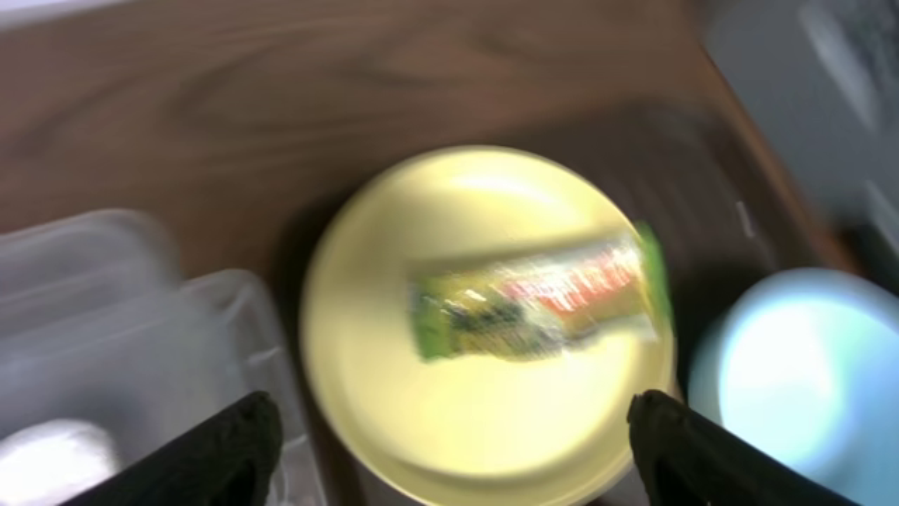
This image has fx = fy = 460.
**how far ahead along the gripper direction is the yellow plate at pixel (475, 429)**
9.5 cm.

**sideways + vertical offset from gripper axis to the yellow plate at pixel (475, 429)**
Shift 1.2 cm right and 10.6 cm down.

